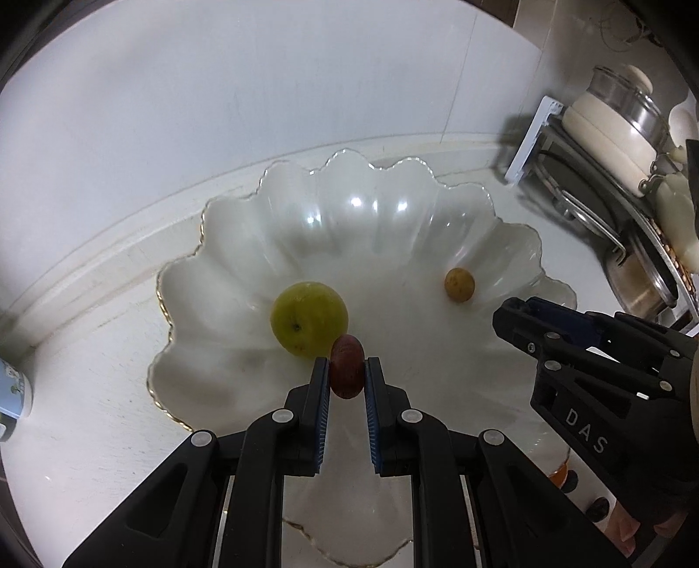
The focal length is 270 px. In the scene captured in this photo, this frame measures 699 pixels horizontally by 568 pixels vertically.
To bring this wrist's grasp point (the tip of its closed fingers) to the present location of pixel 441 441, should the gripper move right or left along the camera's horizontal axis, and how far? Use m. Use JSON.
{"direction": "right", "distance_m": 0.027}

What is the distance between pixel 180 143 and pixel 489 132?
410 millimetres

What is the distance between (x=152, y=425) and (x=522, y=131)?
64.8cm

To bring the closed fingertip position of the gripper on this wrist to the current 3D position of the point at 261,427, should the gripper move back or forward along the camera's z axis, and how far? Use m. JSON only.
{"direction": "back", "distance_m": 0.059}

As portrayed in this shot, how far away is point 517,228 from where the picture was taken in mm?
192

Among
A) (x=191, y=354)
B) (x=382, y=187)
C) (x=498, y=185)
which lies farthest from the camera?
(x=498, y=185)

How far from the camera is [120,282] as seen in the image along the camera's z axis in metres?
0.20

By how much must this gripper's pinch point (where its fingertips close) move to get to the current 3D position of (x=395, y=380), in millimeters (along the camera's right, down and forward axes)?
(35, 24, 50)

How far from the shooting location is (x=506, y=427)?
0.15m

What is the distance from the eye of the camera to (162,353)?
0.12m

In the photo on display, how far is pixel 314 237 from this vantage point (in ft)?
0.72

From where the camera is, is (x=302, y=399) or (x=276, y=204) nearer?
(x=302, y=399)

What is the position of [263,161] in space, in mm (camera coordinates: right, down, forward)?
(-75, -122, 213)

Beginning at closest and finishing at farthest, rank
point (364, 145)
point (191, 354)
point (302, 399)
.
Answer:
point (302, 399) → point (191, 354) → point (364, 145)

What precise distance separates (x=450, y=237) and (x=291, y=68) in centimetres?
19.9

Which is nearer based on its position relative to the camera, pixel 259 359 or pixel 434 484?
pixel 434 484

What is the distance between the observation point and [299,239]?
215 mm

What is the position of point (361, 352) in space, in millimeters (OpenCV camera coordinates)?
(7, 27, 126)

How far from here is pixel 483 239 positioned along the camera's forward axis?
0.21 meters

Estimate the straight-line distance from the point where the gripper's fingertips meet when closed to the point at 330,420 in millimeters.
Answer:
57

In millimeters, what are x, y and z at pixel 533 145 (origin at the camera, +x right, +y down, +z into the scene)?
(271, -218, 272)

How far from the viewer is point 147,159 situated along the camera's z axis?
0.479ft

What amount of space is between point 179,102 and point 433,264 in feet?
0.81

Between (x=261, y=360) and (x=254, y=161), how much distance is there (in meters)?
0.17

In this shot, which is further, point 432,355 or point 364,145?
point 364,145

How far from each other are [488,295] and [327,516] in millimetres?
211

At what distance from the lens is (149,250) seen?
0.20 m
